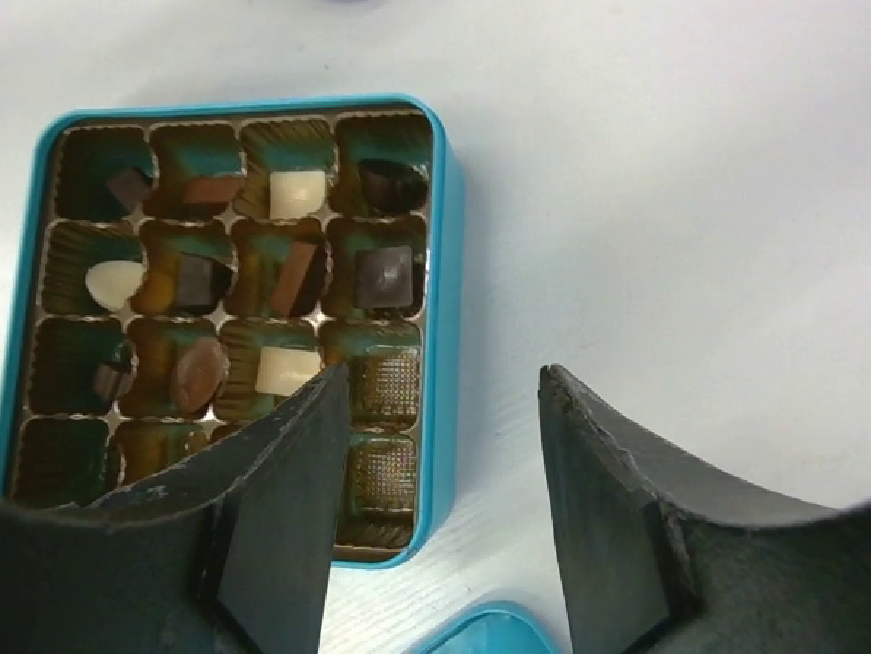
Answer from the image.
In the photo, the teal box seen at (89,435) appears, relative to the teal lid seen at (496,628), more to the left.
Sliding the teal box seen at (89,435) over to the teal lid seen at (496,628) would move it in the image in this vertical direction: down.
